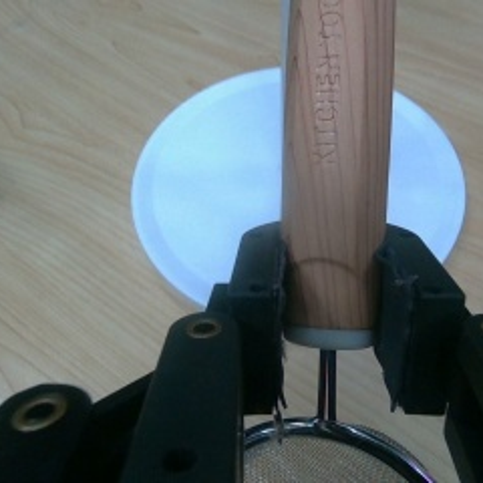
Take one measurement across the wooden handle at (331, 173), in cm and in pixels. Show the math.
Real size ≈ 2.2 cm
Edges: (283, 172), (388, 175)
Size in pixels = √((388 − 283)² + (175 − 172)²) = 105 px
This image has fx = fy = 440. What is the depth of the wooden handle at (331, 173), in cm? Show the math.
Depth = focal length × real size / size in pixels = 440 × 2.2 / 105 = 9.2 cm
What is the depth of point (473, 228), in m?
0.266
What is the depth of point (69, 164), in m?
0.307
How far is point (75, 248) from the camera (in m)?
0.270
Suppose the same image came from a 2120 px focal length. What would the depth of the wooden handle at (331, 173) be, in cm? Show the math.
Depth = focal length × real size / size in pixels = 2120 × 2.2 / 105 = 44.4 cm
